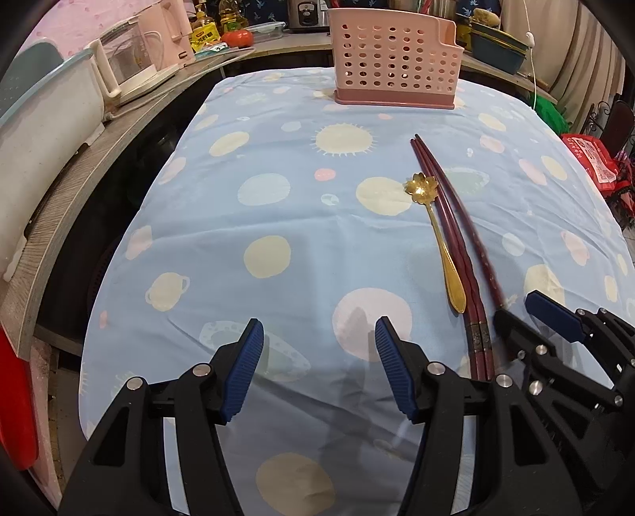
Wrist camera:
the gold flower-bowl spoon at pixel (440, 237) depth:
169 mm
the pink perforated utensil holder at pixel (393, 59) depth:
228 mm
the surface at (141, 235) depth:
202 mm
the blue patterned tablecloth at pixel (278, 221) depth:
188 mm
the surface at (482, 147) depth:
225 mm
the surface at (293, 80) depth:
370 mm
